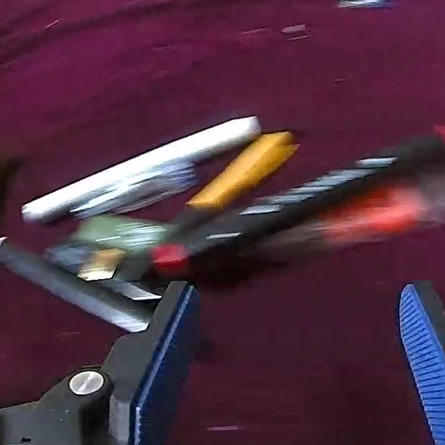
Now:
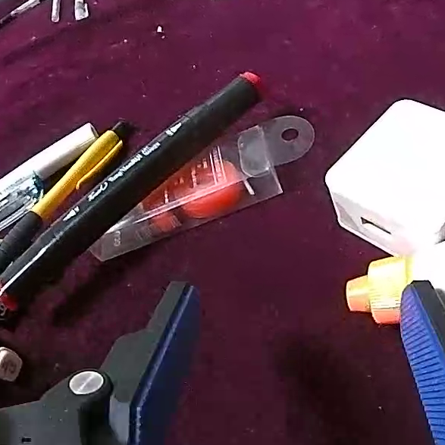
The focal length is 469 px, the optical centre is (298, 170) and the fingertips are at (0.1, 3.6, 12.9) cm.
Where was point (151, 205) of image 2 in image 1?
[326, 217]
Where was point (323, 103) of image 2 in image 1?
out of view
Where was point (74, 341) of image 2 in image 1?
[225, 335]
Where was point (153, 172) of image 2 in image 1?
[349, 191]
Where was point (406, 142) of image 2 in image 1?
out of view
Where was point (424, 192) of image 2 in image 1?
out of view
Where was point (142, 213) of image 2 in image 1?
[316, 223]
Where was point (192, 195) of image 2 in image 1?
[371, 216]
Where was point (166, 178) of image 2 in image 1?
[349, 197]
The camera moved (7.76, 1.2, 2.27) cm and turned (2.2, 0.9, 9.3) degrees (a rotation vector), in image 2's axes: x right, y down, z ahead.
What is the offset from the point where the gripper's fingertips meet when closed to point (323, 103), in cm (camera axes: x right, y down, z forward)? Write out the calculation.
Same point in image 1: out of view, so can't triangulate
Estimated depth: about 21.6 cm
Right of the camera = (x - centre x) * depth / focal length = (323 - 298) * 21.6 / 469 = 1.2 cm
Down from the camera = (y - centre y) * depth / focal length = (103 - 170) * 21.6 / 469 = -3.1 cm
From the fingertips = (right, down, depth) - fingertips = (1.2, -3.1, 21.6) - (0.1, 3.6, 12.9) = (1.1, -6.7, 8.7) cm
Would the fingertips close on that exact spot? no
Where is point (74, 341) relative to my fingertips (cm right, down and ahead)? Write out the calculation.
Same point in image 1: (225, 335)
Lens distortion: too large to triangulate
Estimated depth: about 15.9 cm
Right of the camera: about -8.7 cm
Down from the camera: about 6.7 cm
From the fingertips = (right, down, depth) - fingertips = (-8.7, 6.7, 15.9) - (0.1, 3.6, 12.9) = (-8.8, 3.1, 3.0) cm
Would the fingertips close on that exact spot? no
